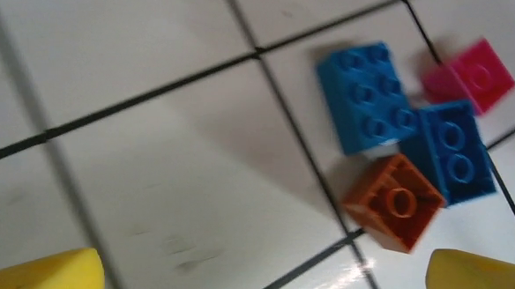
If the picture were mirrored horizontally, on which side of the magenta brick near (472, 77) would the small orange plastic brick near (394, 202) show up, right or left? Right
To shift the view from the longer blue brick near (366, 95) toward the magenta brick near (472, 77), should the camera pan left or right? Right
